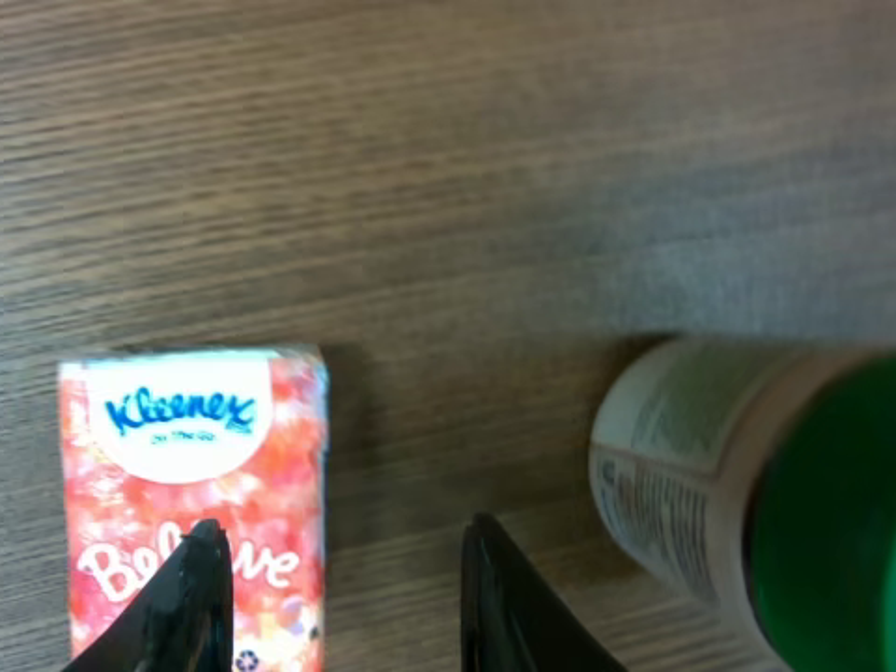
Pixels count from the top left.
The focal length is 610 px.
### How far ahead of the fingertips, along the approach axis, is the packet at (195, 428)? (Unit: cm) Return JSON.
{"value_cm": 3.3}

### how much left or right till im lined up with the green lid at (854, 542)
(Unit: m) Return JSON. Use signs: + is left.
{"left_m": -0.072}

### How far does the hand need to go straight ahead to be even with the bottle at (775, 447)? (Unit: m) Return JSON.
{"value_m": 0.014}

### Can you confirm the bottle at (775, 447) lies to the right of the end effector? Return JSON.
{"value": true}

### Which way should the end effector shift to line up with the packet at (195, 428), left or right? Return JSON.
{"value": "left"}

